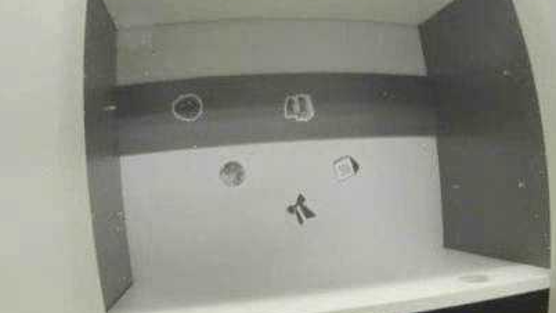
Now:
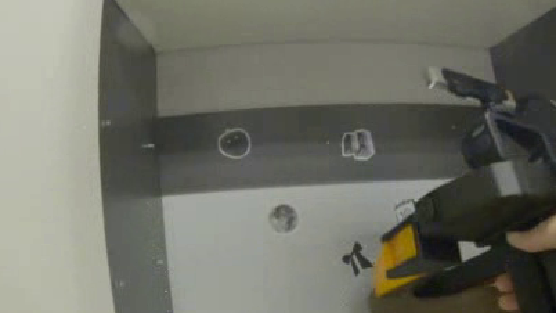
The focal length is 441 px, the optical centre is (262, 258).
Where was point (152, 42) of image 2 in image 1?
[116, 19]
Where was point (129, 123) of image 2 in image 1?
[96, 90]
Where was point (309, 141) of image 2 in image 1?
[254, 105]
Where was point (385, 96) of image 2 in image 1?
[322, 66]
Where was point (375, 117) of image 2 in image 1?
[314, 83]
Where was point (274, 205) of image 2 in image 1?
[224, 162]
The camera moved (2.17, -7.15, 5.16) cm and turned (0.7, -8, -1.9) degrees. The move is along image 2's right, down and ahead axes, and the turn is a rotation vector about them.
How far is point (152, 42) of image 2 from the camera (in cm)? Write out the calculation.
In image 1: (116, 19)
Lens distortion: too large to triangulate
Depth ≈ 51.0 cm
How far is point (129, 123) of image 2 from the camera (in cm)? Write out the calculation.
In image 1: (96, 90)
Lens distortion: too large to triangulate
Depth ≈ 43.2 cm
